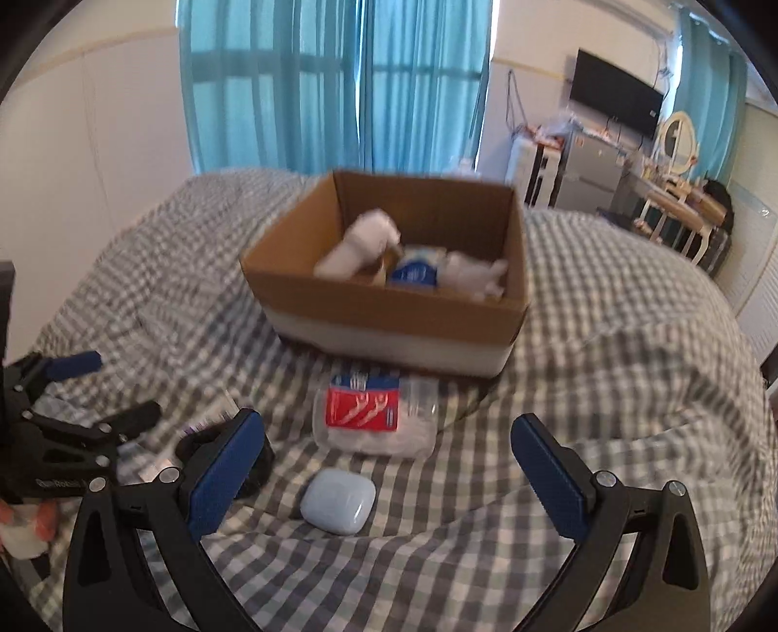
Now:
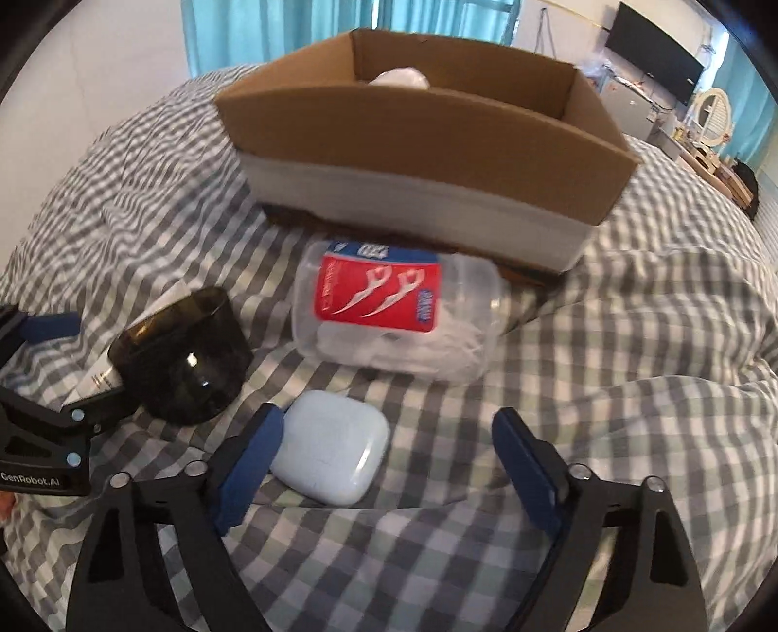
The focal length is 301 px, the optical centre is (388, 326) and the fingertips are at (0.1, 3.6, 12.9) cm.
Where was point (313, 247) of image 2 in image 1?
[318, 367]
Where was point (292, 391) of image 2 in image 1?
[313, 468]
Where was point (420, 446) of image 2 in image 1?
[395, 499]
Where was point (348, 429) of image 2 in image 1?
[350, 490]
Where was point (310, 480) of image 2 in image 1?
[328, 521]
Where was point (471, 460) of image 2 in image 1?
[428, 506]
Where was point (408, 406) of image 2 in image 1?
[388, 475]
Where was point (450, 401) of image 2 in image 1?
[414, 470]
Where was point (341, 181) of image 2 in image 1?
[335, 331]
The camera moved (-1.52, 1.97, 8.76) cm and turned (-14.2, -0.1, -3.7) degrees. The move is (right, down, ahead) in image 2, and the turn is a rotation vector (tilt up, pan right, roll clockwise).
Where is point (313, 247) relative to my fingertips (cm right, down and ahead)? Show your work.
Match in image 1: (318, 367)
Lens distortion: too large to triangulate
Estimated depth ≈ 13.3 cm
Right of the camera ≈ -3.5 cm
Down from the camera ≈ -3.6 cm
From the fingertips = (right, down, depth) − fingertips = (-3.5, -3.6, 13.3) − (0.1, 3.6, 12.9) = (-3.6, -7.2, 0.4) cm
Is that point where the fingertips would close? no
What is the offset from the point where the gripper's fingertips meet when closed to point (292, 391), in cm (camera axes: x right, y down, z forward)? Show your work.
Match in image 1: (313, 468)
Lens distortion: too large to triangulate
Estimated depth ≈ 14.6 cm
Right of the camera ≈ -4.9 cm
Down from the camera ≈ 3.4 cm
From the fingertips = (right, down, depth) − fingertips = (-4.9, 3.4, 14.6) − (0.1, 3.6, 12.9) = (-5.0, -0.2, 1.7) cm
Is that point where the fingertips would close? no
